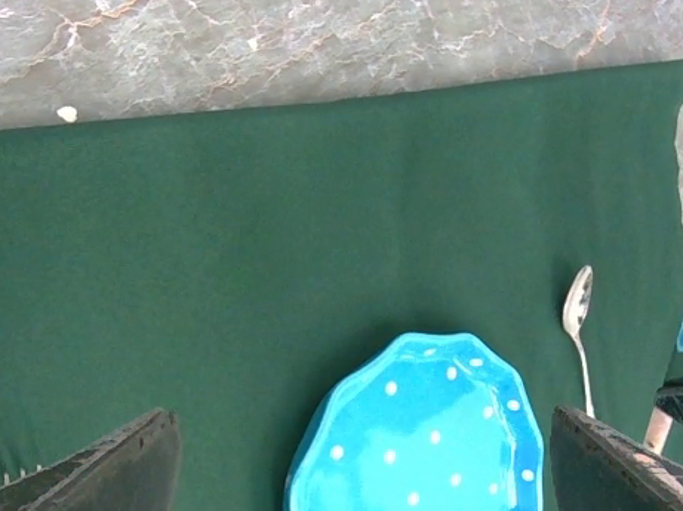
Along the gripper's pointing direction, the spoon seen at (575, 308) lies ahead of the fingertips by 23.2 centimetres.
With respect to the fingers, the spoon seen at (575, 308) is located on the right.
